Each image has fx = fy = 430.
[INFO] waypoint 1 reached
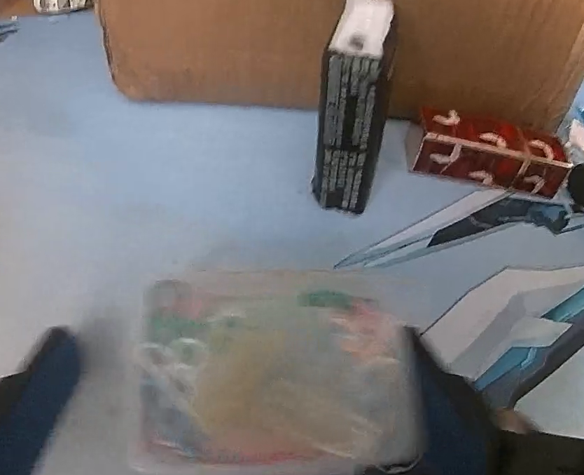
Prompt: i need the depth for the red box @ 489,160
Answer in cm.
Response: 16.2 centimeters.

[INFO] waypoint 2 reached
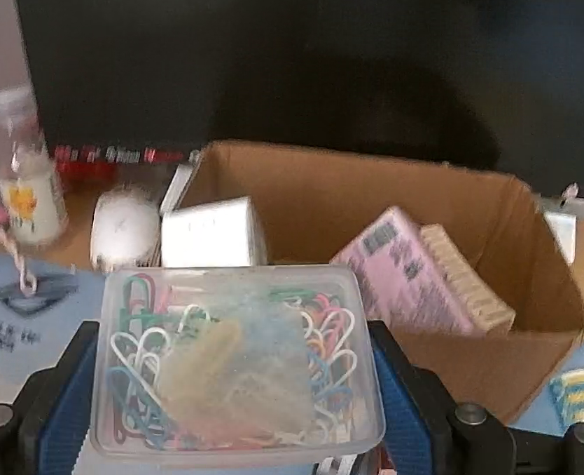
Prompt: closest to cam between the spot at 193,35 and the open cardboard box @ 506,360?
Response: The open cardboard box @ 506,360.

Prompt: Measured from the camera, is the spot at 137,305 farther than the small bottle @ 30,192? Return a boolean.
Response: False

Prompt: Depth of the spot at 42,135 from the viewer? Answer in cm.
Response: 29.4 centimeters.

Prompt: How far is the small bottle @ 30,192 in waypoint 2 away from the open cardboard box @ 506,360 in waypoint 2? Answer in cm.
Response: 35.0 centimeters.

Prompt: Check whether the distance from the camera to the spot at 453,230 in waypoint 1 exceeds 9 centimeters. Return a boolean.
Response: True

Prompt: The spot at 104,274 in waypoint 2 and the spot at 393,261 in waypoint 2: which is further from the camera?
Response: The spot at 104,274 in waypoint 2.

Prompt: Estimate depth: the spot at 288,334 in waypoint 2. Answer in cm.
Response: 10.6 centimeters.

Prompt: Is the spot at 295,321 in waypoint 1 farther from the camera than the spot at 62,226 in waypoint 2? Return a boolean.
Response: False

